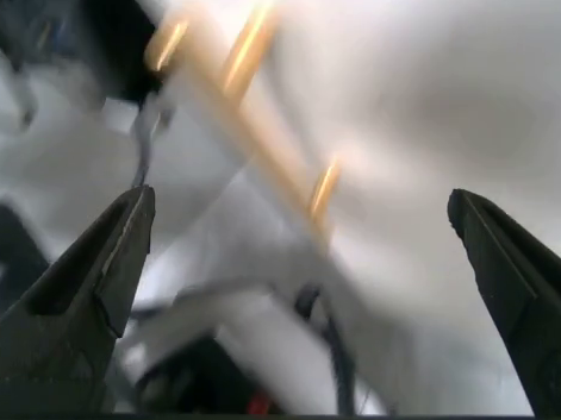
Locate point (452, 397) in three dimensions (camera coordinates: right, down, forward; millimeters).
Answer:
(273, 300, 619)

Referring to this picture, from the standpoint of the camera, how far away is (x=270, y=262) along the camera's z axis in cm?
82.7

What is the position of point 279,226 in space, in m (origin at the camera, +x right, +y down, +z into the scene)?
(-0.002, 0.036, 0.844)

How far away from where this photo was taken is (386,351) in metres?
0.685

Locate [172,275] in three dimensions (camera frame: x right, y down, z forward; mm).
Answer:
(-255, 155, 916)

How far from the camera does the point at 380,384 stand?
0.680 metres

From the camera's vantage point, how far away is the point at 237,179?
0.924 m

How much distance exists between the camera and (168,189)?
0.836 meters

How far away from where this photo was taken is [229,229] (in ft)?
2.922

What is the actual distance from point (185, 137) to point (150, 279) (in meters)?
0.365

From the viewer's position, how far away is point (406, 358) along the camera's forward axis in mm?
668

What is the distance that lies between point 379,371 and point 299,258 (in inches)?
10.16

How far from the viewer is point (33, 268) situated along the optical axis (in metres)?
0.438

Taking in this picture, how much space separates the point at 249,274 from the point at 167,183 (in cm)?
26.1

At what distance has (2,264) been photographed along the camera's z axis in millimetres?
426
